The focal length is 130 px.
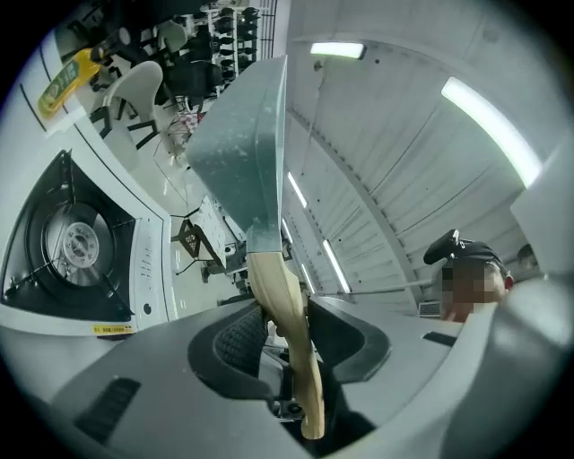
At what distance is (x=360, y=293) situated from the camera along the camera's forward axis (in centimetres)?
274.2

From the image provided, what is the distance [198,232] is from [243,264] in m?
1.267

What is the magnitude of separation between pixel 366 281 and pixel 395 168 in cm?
213.4

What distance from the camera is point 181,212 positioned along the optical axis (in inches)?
77.44

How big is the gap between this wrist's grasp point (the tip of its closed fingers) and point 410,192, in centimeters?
192.8

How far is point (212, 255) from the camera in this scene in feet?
4.638

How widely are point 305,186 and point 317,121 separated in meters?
1.819

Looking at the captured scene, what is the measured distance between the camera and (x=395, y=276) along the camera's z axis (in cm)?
171.8

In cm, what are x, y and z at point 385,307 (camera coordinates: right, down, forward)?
(187.1, 142.4, 202.6)

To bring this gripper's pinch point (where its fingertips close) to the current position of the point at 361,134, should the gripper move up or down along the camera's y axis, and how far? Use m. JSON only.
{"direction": "up", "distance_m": 1.510}

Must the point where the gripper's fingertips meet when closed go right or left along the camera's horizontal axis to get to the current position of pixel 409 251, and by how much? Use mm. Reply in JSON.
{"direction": "right", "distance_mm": 1639}

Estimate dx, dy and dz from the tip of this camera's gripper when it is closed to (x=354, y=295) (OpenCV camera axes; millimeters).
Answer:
(1679, 1493, 2845)

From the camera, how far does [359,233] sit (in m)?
2.354

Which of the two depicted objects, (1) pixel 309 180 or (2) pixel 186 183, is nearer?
(2) pixel 186 183

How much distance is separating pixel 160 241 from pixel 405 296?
2.752 m

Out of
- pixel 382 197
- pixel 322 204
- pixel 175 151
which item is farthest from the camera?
pixel 322 204

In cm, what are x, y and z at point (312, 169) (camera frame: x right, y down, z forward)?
(66.7, -160.1, 321.4)

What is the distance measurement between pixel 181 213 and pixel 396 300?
3923mm

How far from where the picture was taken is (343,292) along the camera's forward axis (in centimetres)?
280.9

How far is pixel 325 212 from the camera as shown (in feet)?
10.951

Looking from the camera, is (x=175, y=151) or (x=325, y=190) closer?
(x=175, y=151)

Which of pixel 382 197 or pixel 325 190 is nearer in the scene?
pixel 382 197

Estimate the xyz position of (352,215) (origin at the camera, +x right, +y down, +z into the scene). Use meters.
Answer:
(1.257, -0.326, 2.387)

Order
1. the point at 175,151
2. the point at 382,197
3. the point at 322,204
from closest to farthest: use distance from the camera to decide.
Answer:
the point at 382,197
the point at 175,151
the point at 322,204

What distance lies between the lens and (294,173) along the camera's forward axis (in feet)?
13.888

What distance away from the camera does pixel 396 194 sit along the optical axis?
1424 millimetres

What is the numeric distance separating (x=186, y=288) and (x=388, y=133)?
10.990 ft
